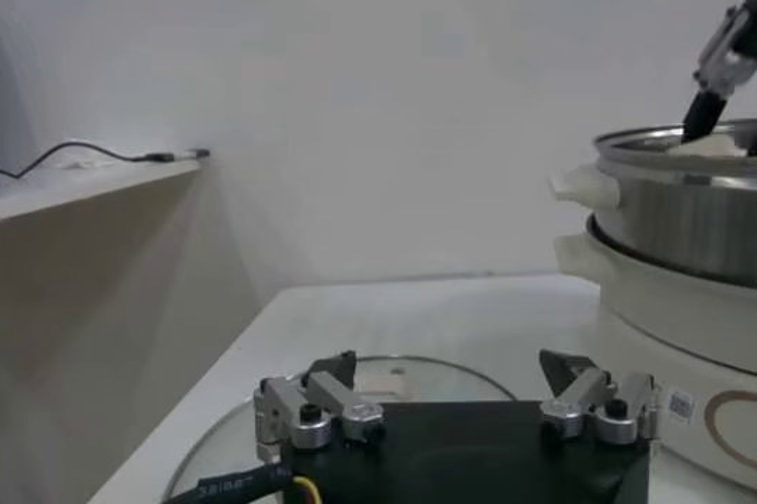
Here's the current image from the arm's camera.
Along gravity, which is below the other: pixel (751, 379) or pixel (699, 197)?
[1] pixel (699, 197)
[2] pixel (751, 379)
2
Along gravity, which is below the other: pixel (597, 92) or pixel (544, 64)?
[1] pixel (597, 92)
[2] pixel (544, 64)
1
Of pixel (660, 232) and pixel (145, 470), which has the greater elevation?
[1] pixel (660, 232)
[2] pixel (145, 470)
1
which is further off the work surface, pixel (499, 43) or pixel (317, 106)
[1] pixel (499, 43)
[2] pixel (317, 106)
1
